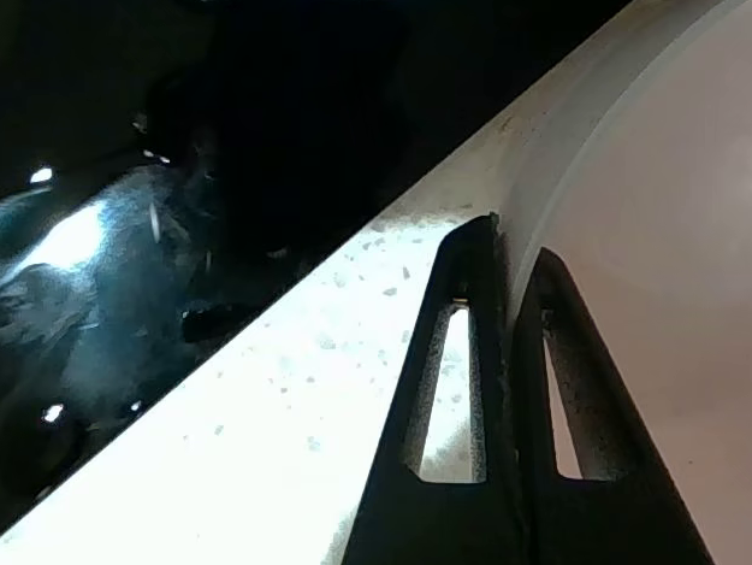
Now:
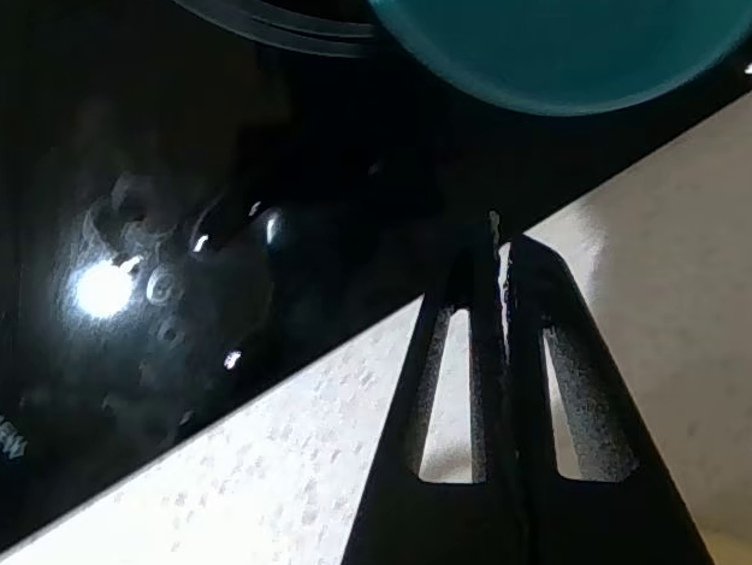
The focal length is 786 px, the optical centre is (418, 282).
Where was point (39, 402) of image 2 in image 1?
out of view
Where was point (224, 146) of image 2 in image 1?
out of view
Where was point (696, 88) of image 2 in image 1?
out of view
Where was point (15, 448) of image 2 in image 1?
out of view
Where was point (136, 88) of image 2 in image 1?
out of view
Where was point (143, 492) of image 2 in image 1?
out of view
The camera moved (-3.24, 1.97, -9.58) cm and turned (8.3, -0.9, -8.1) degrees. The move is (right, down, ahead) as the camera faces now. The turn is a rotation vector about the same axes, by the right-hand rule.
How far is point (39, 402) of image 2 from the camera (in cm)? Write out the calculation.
In image 1: out of view, so can't triangulate
Estimated depth ≈ 25.2 cm
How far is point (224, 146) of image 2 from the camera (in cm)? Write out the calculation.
In image 1: out of view, so can't triangulate
Estimated depth ≈ 23.8 cm
